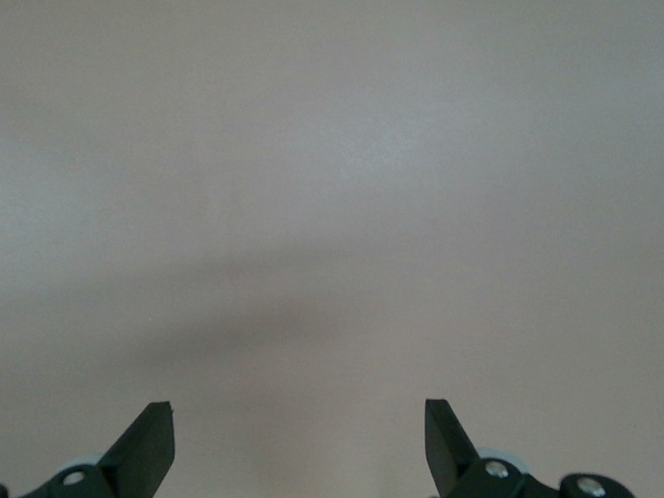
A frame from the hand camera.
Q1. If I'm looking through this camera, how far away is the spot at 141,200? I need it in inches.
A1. Roughly 23.6 inches from the viewpoint.

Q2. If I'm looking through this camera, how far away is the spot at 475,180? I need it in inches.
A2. Roughly 23.7 inches from the viewpoint.

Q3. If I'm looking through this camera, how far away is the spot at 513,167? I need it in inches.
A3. Roughly 23.6 inches from the viewpoint.

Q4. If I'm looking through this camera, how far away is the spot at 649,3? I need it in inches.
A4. Roughly 22.4 inches from the viewpoint.

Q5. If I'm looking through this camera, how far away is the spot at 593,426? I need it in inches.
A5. Roughly 25.7 inches from the viewpoint.

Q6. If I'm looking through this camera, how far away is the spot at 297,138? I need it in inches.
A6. Roughly 23.3 inches from the viewpoint.

